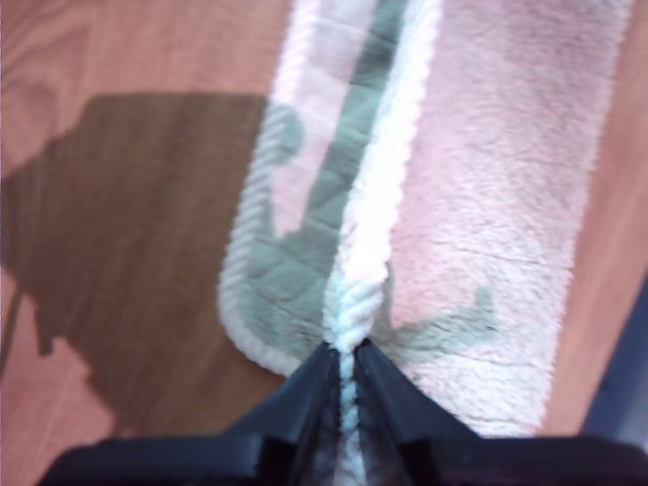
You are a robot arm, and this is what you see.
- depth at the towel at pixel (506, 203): 19.4 cm.
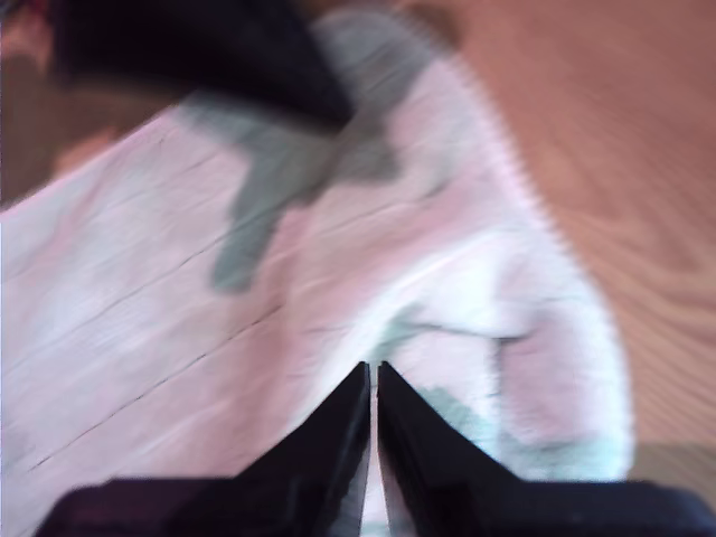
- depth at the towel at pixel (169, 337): 20.9 cm.
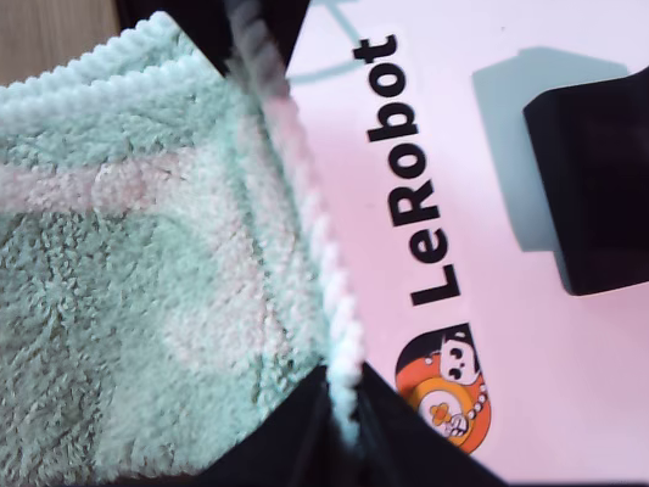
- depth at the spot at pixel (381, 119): 22.5 cm.
